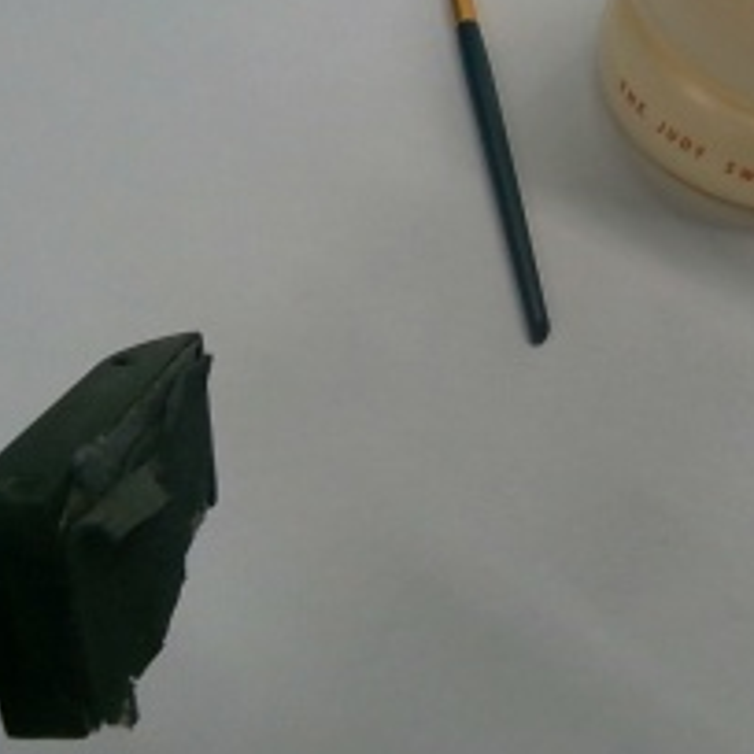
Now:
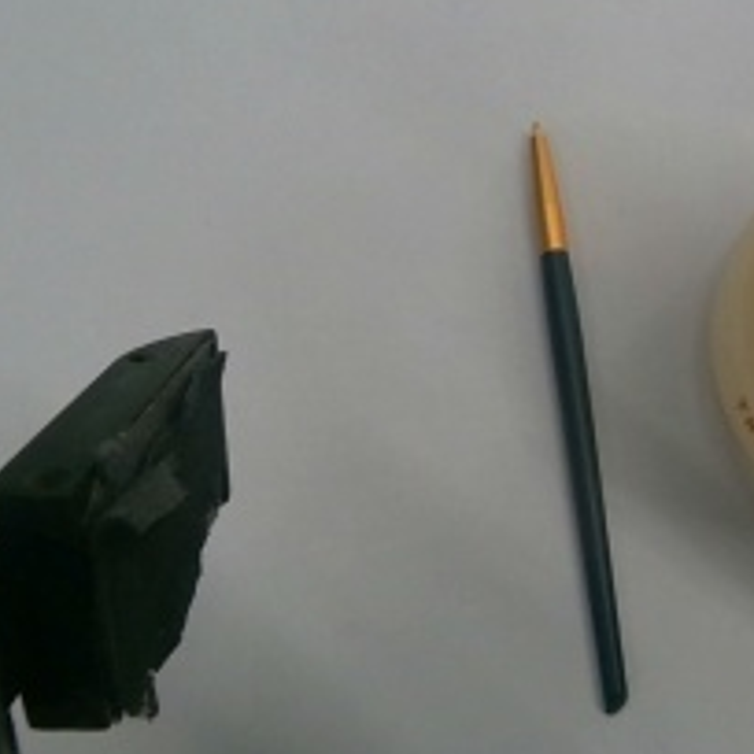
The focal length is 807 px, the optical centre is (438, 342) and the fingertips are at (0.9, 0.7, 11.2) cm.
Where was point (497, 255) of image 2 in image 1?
[421, 42]
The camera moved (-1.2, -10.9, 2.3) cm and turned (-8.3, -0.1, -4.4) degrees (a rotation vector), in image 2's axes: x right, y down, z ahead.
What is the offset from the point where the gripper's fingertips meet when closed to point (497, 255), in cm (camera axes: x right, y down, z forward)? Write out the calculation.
Same point in image 1: (421, 42)
Lens distortion: small
Corrected for the turn = (421, 42) rotated by (8.3, 0.1, 4.4) degrees = (451, -100)
Disparity in y = -100 - 255 = -355 px
Pixels from centre = -100 - 342 = -442 px
Depth = (focal length * move down - pixels from centre * move ahead) / disparity = (807 * (-10.9) - (-442) * 2.3) / (-355) = (-8796.3 - (-1016.6)) / (-355) = -7779.7 / (-355) = 21.9 cm
Right of the camera = (x - centre x) * depth / focal length = (497 - 438) * 21.9 / 807 = 1.6 cm
Down from the camera = (y - centre y) * depth / focal length = (255 - 342) * 21.9 / 807 = -2.4 cm
Offset = (right, down, depth) - fingertips = (1.6, -2.4, 21.9) - (0.9, 0.7, 11.2) = (0.7, -3.1, 10.7) cm
Would the fingertips close on that exact spot? no
